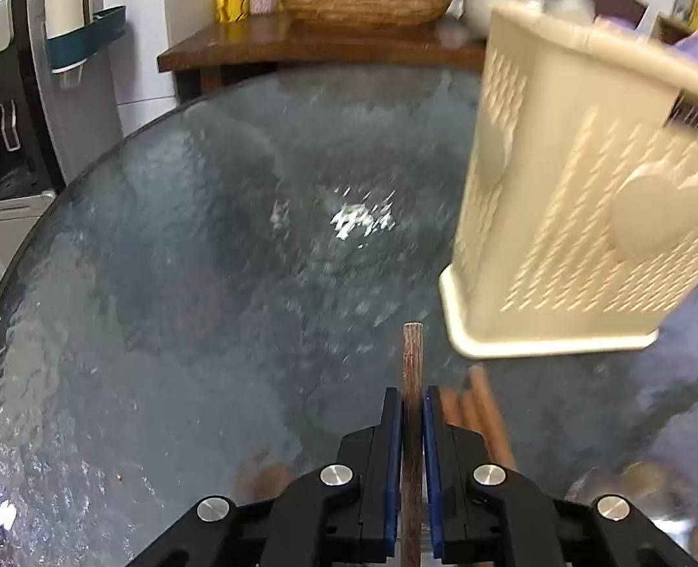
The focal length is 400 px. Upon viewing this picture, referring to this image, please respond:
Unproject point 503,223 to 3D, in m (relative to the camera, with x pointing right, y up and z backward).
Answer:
(0.056, 0.022, -0.137)

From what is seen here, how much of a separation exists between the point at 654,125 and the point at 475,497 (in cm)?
11.9

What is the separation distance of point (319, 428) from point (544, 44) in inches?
6.64

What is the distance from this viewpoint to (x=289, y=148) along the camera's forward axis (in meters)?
0.338

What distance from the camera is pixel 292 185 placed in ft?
0.976

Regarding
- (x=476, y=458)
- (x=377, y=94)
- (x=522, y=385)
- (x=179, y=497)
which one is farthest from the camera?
(x=377, y=94)

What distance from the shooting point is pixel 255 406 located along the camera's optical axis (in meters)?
0.177

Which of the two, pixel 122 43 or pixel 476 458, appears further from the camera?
pixel 122 43

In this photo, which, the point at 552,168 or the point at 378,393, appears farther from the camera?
the point at 378,393

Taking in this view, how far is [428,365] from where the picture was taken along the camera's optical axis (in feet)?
0.629

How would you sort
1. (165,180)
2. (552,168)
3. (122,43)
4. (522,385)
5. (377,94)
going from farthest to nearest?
(122,43) > (377,94) > (165,180) > (522,385) > (552,168)

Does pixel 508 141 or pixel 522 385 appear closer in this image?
pixel 508 141

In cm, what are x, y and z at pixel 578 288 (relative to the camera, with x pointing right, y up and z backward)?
(10.0, -0.2, -15.5)

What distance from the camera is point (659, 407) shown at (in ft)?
0.538

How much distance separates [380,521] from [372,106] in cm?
41.2

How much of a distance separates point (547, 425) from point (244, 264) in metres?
0.192

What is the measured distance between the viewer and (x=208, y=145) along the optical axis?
34.7cm

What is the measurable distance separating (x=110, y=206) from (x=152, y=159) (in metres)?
0.072

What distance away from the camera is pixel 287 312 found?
0.215 meters

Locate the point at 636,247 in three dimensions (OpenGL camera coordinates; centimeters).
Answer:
(11.6, 1.6, -13.2)

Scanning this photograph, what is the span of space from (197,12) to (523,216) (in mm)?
969

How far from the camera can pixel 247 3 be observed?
0.812 metres

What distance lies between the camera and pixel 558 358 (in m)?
0.190
